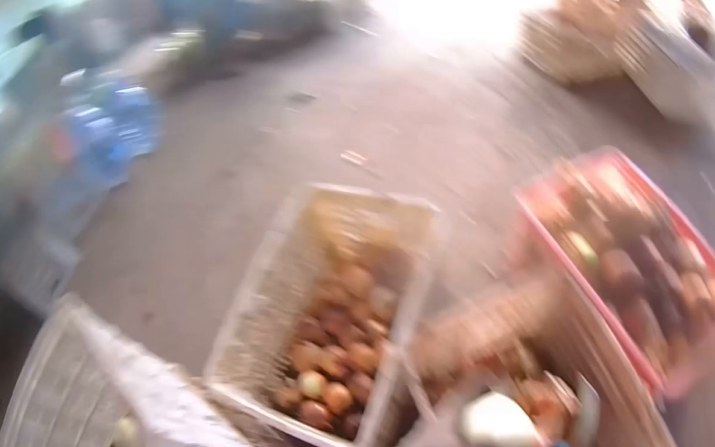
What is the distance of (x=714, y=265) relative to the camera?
0.524 metres

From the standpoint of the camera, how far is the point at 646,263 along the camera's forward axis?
56.5 centimetres

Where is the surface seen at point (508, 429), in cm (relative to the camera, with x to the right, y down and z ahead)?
(14.0, 19.9, 29.6)

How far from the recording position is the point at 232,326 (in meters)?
0.699

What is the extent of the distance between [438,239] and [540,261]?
0.214 metres

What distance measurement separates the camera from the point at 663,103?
3.663 ft

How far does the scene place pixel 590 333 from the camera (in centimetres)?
54.7

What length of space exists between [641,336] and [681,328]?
0.342 feet

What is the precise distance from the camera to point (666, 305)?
1.763ft

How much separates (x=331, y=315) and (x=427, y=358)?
258 mm

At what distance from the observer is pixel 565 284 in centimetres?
60.0

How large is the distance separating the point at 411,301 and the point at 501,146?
770mm

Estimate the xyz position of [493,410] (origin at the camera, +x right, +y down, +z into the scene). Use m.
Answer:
(0.128, 0.182, 0.312)

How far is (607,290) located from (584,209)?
181 millimetres

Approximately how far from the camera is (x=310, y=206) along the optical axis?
0.822 metres

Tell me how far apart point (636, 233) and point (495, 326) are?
14.13 inches

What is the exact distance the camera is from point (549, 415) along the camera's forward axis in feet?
1.029

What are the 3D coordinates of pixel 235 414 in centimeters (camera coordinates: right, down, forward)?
(-25.9, 36.2, 63.9)
